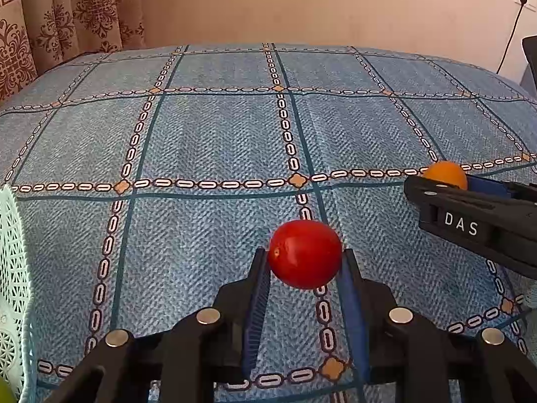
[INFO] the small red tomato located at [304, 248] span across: 1.1 in
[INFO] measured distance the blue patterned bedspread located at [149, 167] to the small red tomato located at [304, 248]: 5.9 in
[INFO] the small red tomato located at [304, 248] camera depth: 4.2 in
